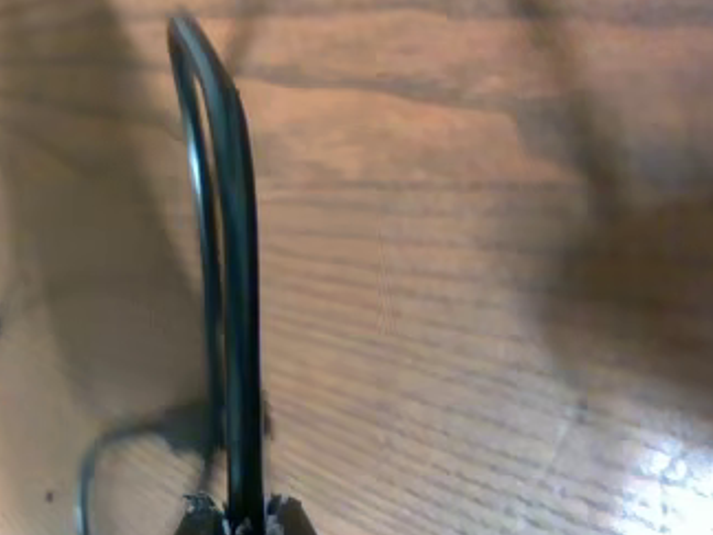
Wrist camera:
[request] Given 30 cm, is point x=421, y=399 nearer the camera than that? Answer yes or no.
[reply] Yes.
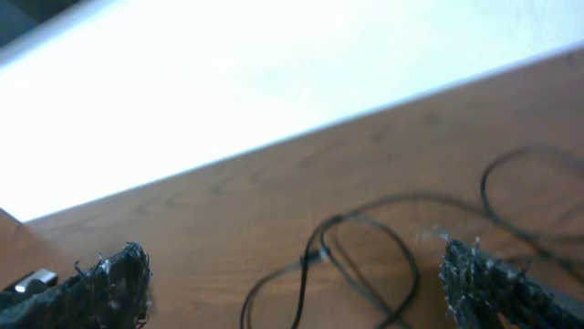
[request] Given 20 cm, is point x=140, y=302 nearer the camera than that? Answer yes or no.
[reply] Yes.
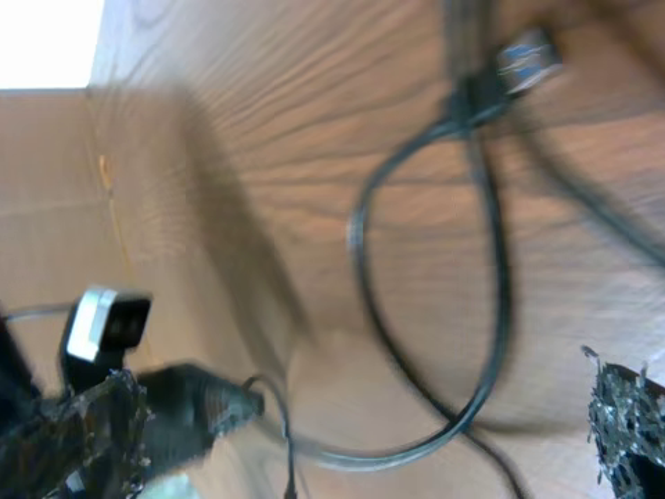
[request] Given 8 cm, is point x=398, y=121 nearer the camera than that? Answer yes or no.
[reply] No.
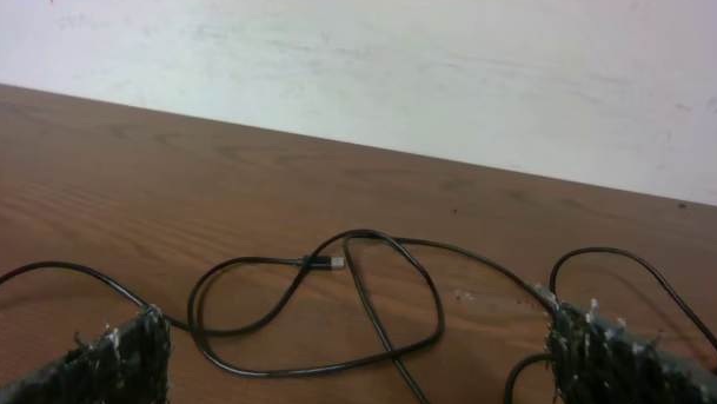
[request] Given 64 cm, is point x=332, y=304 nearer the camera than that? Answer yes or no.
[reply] Yes.
